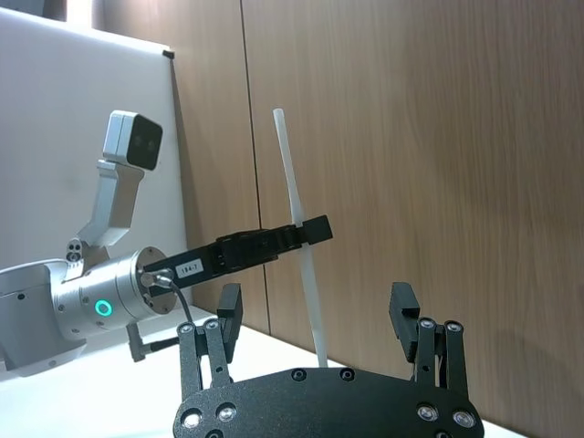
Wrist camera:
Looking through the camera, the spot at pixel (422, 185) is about 14.7 in away.
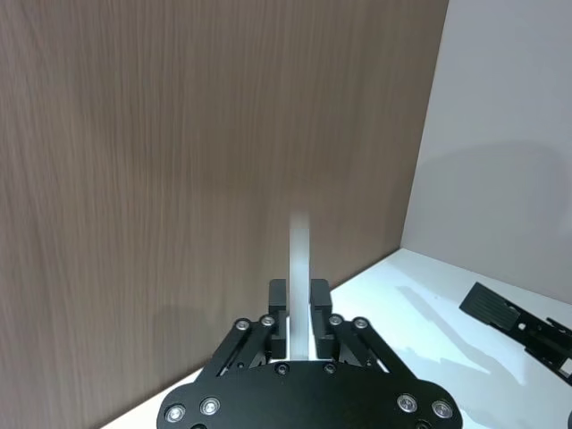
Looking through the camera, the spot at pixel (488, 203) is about 26.2 in away.
